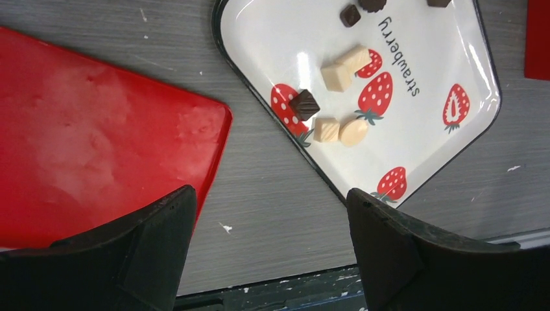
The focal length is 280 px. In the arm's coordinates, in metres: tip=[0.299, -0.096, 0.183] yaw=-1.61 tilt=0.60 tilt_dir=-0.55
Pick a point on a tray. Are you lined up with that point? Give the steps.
Tray: at (279, 37)
Where the gripper would land if lowered vertically: (222, 122)
Gap right in the image ≈ 0.062 m
Gap up in the image ≈ 0.084 m
Image right, in the arm's axes = (cos(yaw), sin(yaw)) = (cos(-1.61), sin(-1.61)) = (-0.039, -0.999)
Image up, in the arm's axes = (-sin(yaw), cos(yaw)) = (0.999, -0.039)
Move = gap right * image right + gap up * image up = 0.062 * (-0.039, -0.999) + 0.084 * (0.999, -0.039) = (0.081, -0.065) m
Goal = tip + move = (0.299, -0.096) + (0.081, -0.065) = (0.380, -0.161) m
Length of the move = sqrt(0.081^2 + (-0.065)^2) = 0.104 m
Lined up (within 0.02 m)? 0.104 >= 0.02, so no
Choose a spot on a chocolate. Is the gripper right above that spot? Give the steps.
Chocolate: at (304, 106)
Where the gripper would land if lowered vertically: (222, 122)
Gap right in the image ≈ 0.085 m
Gap up in the image ≈ 0.015 m
Image right, in the arm's axes = (cos(yaw), sin(yaw)) = (cos(-1.61), sin(-1.61)) = (-0.039, -0.999)
Image up, in the arm's axes = (-sin(yaw), cos(yaw)) = (0.999, -0.039)
Move = gap right * image right + gap up * image up = 0.085 * (-0.039, -0.999) + 0.015 * (0.999, -0.039) = (0.012, -0.086) m
Goal = tip + move = (0.299, -0.096) + (0.012, -0.086) = (0.311, -0.182) m
Length of the move = sqrt(0.012^2 + (-0.086)^2) = 0.087 m
Lined up (within 0.02 m)? 0.087 >= 0.02, so no
